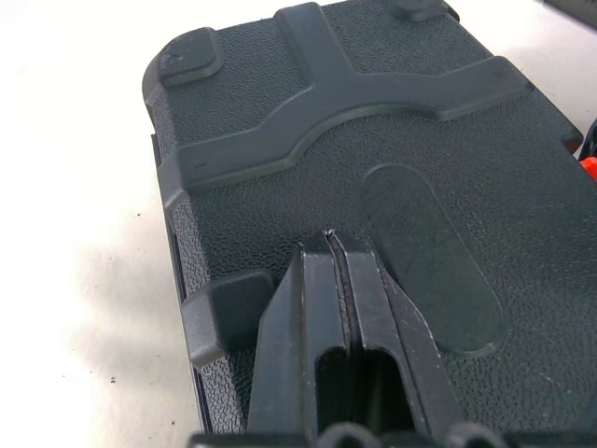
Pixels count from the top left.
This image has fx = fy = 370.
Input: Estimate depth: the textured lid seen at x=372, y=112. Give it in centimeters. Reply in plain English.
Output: Along the camera's viewing axis, the textured lid seen at x=372, y=112 is 13 cm out.
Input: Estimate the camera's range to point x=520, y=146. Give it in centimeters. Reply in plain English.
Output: Looking through the camera, point x=520, y=146 is about 13 cm away.
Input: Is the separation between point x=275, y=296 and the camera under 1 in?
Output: No
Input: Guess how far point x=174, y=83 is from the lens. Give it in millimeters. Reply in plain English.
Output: Point x=174, y=83 lies at roughly 148 mm from the camera.
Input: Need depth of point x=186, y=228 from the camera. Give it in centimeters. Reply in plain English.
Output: The depth of point x=186, y=228 is 12 cm.
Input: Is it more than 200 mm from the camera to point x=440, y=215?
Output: No
